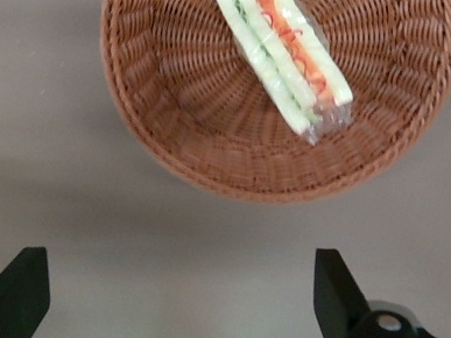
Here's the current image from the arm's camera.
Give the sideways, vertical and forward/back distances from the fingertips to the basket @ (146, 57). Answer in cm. I'd say 5.2 cm left, 5.8 cm up and 25.7 cm forward.
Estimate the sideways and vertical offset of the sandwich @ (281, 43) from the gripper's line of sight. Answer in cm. Move 5.9 cm right and 7.2 cm up to align with the sandwich @ (281, 43).
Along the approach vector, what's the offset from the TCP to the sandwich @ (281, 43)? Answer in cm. 17.8 cm more.
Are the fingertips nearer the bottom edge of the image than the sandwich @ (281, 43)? Yes.
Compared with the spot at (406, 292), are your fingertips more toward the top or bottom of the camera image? The fingertips are closer to the top edge than the spot at (406, 292).
